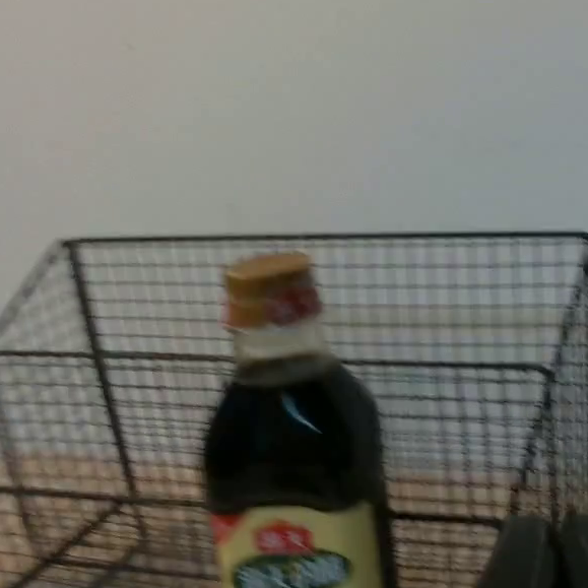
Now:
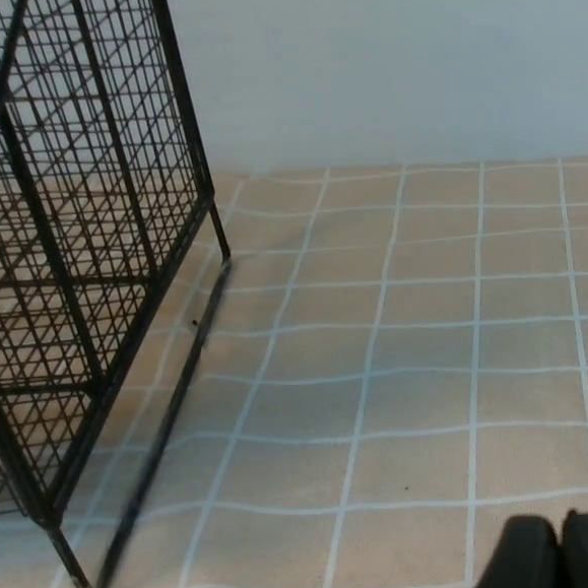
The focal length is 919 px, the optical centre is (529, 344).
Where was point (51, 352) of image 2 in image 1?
out of view
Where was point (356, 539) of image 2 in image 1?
out of view
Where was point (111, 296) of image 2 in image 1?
out of view
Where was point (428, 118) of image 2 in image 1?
out of view
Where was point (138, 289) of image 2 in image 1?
out of view
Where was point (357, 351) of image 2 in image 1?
out of view
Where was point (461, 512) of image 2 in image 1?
out of view
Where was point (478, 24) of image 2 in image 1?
out of view
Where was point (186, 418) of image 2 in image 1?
out of view
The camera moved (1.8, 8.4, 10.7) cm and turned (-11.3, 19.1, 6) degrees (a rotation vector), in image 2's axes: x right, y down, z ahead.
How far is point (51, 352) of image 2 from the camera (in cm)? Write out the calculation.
Same point in image 1: out of view, so can't triangulate
Depth by eye: about 42.9 cm
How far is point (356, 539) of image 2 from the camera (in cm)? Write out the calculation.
Same point in image 1: out of view, so can't triangulate
Depth by eye: about 33.2 cm
